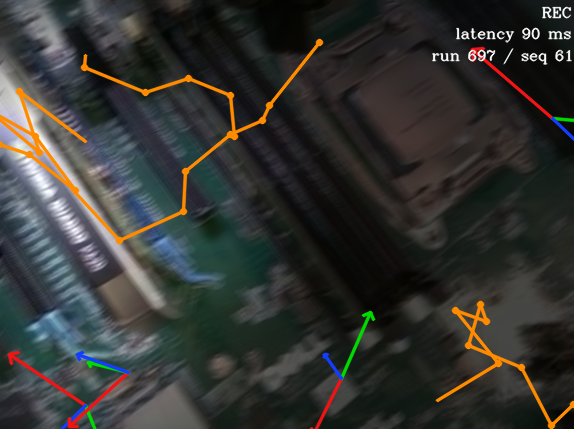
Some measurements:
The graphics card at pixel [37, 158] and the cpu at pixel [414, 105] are 14.1 cm apart.
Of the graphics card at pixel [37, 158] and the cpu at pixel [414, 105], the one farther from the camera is the cpu.
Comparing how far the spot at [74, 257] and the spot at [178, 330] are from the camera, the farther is the spot at [178, 330].
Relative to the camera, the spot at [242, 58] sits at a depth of 20.4 cm.
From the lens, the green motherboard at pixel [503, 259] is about 20.1 cm away.
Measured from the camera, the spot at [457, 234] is 20.1 cm away.
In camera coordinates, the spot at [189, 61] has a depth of 20.0 cm.
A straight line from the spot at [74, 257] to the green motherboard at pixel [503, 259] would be 16.0 cm long.
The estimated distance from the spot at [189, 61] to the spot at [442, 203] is 11.6 cm.
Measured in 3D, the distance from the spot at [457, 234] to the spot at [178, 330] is 11.4 cm.
